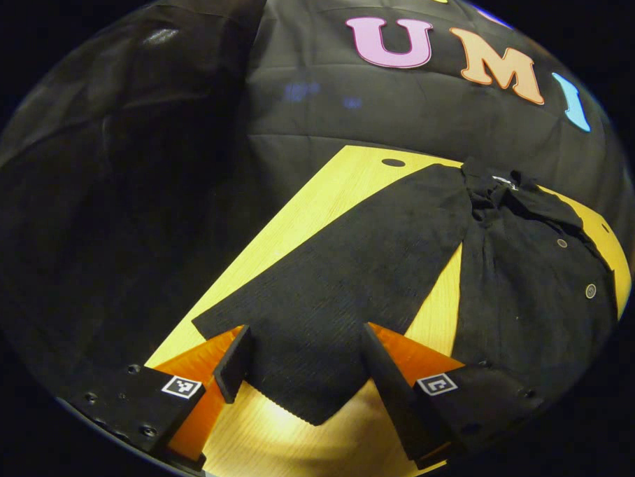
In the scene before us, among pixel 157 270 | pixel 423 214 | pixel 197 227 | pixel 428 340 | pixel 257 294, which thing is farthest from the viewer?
pixel 197 227

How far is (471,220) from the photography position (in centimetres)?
22.3

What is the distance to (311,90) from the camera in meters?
0.590

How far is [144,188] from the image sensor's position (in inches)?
12.50

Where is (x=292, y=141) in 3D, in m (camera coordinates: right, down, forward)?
(-0.086, -0.399, 0.726)

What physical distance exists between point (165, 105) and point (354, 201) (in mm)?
438

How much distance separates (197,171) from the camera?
47.7 cm

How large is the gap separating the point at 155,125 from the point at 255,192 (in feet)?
1.818

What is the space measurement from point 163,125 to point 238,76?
405 mm

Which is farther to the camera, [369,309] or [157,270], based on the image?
[157,270]

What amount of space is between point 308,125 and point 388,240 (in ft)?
2.149

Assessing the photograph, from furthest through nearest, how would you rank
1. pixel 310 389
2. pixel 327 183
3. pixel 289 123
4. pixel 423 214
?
pixel 289 123 > pixel 327 183 > pixel 423 214 > pixel 310 389

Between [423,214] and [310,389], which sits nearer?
[310,389]

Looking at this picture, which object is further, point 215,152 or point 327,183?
point 215,152

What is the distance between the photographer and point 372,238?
21.3 cm

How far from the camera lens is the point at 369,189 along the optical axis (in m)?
0.311

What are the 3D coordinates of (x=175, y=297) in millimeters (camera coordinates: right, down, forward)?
(-345, 165, 443)

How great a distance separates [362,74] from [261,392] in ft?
2.767

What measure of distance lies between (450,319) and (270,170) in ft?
2.732

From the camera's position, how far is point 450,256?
0.188m

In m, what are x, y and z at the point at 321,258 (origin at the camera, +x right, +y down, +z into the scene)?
(0.003, 0.020, 0.193)

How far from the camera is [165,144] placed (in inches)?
13.31

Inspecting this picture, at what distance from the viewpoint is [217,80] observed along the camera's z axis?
408 millimetres
